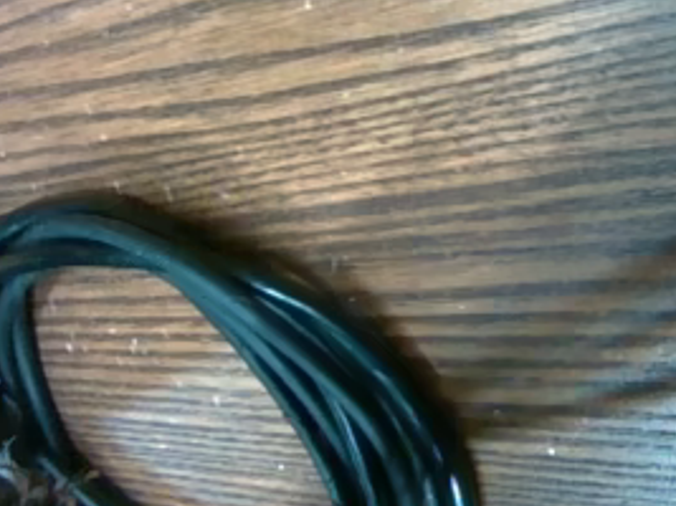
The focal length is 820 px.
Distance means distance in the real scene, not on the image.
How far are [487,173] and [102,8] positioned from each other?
0.07 meters

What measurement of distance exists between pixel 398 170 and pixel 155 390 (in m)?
0.08

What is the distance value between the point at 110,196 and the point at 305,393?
5.3 cm

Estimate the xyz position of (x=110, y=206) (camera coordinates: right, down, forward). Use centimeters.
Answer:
(-4.1, -0.9, 16.1)

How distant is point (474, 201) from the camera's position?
11.6cm

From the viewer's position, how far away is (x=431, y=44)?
111 mm

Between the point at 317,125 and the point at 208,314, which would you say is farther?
the point at 208,314

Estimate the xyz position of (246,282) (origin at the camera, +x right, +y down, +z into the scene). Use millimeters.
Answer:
(-14, 5, 144)

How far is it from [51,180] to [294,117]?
6.4cm

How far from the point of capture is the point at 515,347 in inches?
4.81

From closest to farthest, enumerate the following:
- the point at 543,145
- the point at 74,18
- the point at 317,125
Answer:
the point at 543,145
the point at 317,125
the point at 74,18

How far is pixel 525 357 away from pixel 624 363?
1.5 cm

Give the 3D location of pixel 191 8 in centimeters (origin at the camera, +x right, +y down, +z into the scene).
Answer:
(-2.2, -3.8, 13.3)

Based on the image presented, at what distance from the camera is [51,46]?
0.16 metres

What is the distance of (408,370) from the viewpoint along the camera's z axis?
0.447 ft

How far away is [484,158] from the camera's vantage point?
11.3 centimetres

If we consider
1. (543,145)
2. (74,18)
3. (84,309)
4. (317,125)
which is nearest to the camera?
(543,145)

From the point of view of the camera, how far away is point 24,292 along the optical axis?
187 millimetres

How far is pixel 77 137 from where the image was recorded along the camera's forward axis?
0.530ft

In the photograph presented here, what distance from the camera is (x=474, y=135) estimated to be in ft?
0.37

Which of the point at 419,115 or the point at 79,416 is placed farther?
the point at 79,416

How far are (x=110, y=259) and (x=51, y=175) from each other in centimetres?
2.3

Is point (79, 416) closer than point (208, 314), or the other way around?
point (208, 314)
